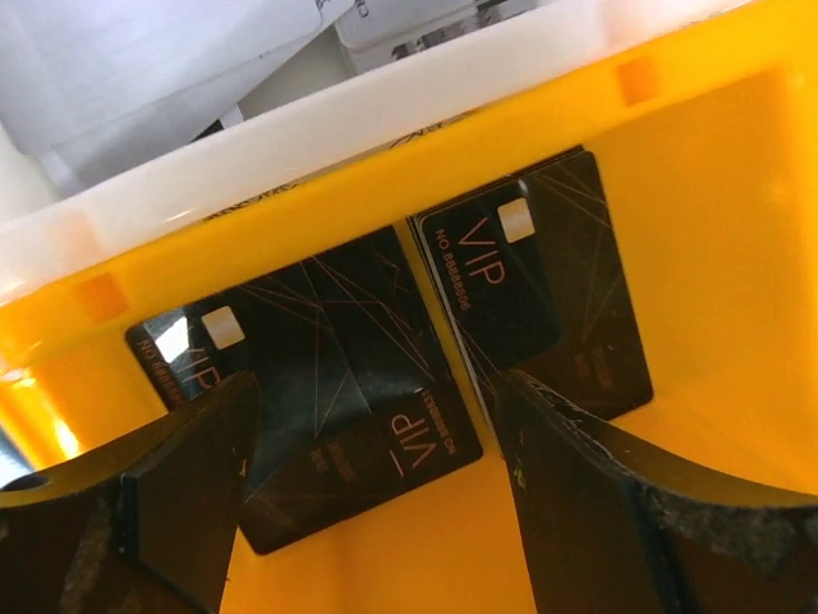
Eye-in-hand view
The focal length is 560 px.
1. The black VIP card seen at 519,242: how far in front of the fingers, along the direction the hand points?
0.037 meters along the approach axis.
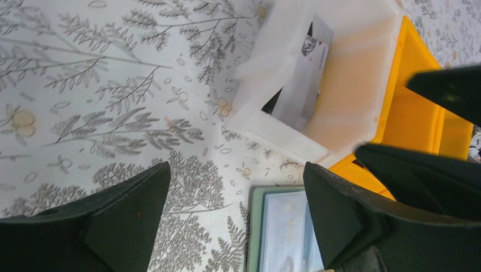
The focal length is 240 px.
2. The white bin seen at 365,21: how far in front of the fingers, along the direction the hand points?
0.188 meters along the approach axis.
